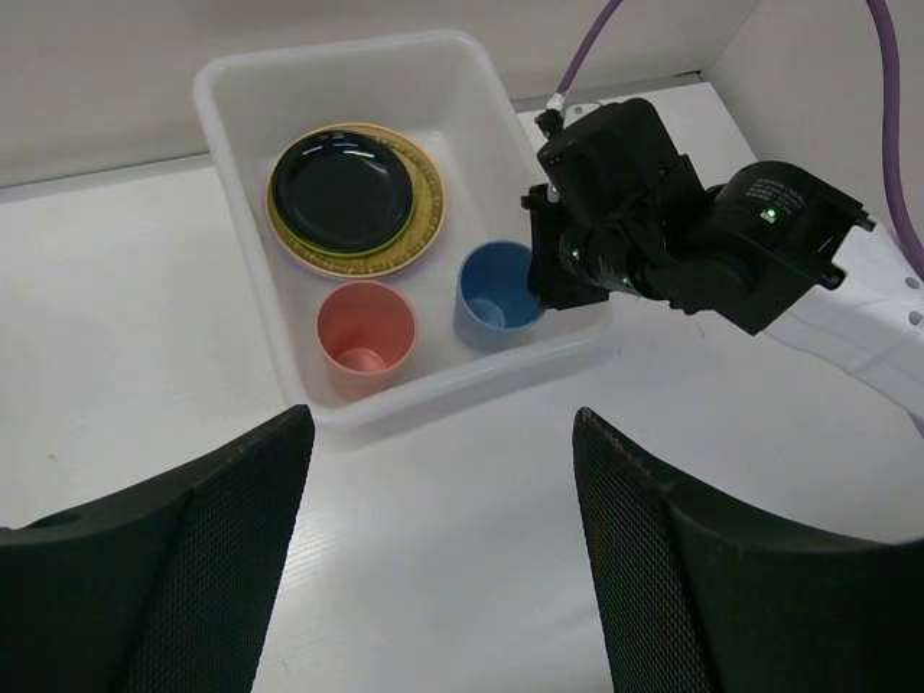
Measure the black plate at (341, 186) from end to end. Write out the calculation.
True size ≈ 14.7 cm
Edge pixels: (280, 161), (404, 223)
Size in pixels = √((404 − 280)² + (223 − 161)²) = 139 px
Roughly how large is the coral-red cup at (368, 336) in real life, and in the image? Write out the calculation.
True size ≈ 9.7 cm
Edge pixels: (352, 282), (385, 388)
Size in pixels = √((385 − 352)² + (388 − 282)²) = 111 px
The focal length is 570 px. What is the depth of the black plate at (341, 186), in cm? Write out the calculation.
Distance = focal length × true size / size in pixels = 570 × 14.7 / 139 = 60.3 cm
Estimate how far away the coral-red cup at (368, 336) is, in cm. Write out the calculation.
Distance = focal length × true size / size in pixels = 570 × 9.7 / 111 = 49.8 cm
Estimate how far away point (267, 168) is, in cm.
63.8
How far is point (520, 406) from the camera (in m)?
0.626
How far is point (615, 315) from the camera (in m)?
0.689
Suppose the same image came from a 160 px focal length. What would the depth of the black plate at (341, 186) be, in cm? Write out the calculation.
Distance = focal length × true size / size in pixels = 160 × 14.7 / 139 = 16.9 cm
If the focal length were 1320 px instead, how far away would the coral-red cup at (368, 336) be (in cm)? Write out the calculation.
Distance = focal length × true size / size in pixels = 1320 × 9.7 / 111 = 115.4 cm
